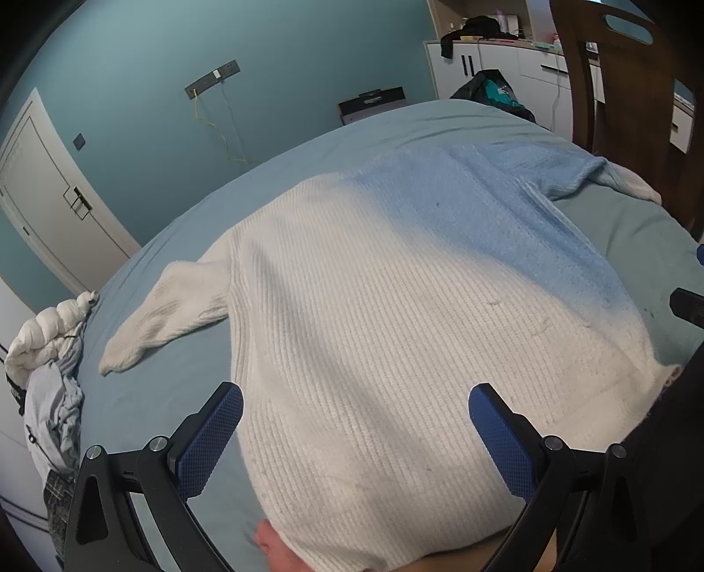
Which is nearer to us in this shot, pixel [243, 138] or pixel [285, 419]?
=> pixel [285, 419]
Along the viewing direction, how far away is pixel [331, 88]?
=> about 145.8 cm
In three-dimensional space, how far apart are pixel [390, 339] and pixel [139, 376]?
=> about 52.2 cm
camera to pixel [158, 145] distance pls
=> about 125.3 cm
